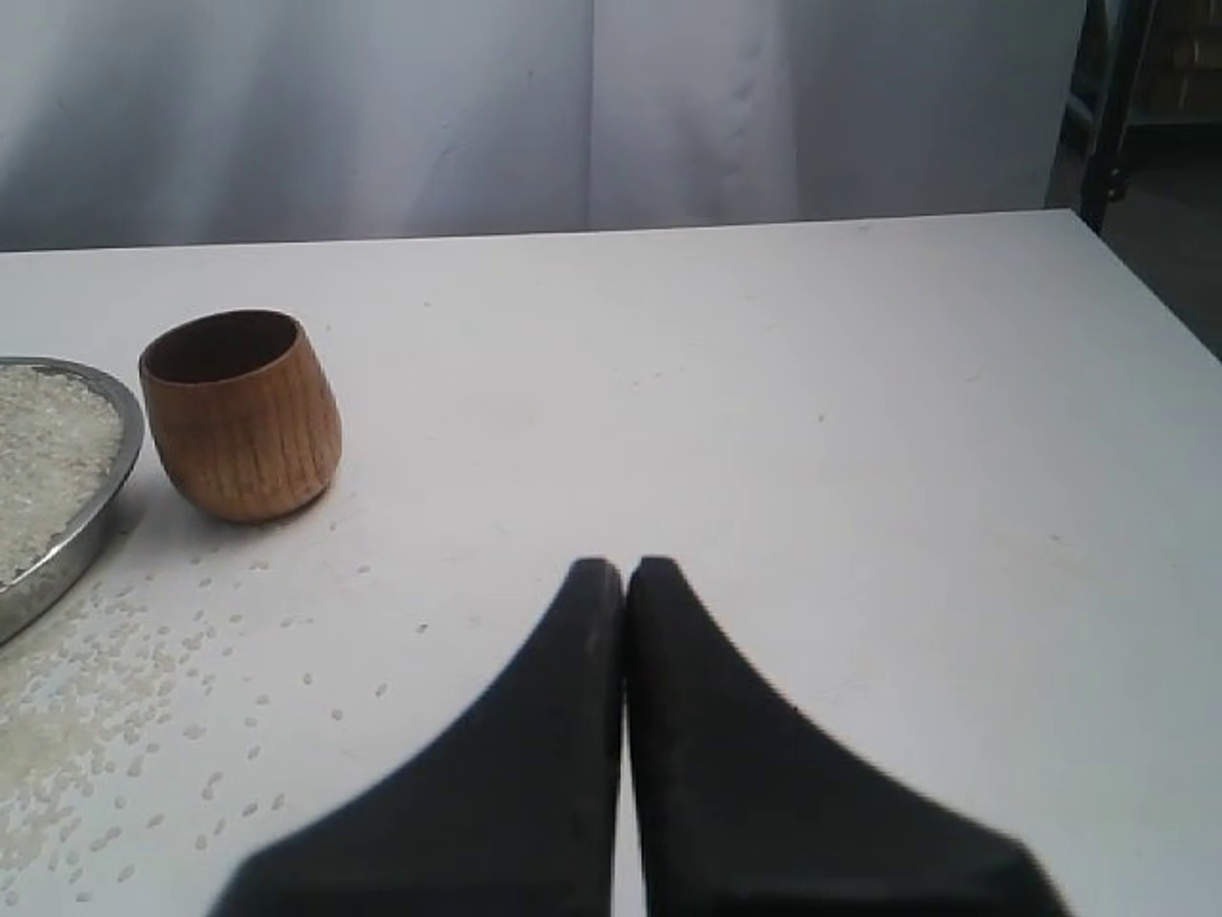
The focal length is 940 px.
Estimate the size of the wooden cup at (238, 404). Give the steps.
Physical size ≈ 9.5 cm
Edges: (209, 317), (276, 517)
Size in the image = sqrt((276 - 209)^2 + (517 - 317)^2) = 211 px
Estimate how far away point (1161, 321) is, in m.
0.540
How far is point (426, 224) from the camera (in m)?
0.904
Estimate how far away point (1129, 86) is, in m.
0.810
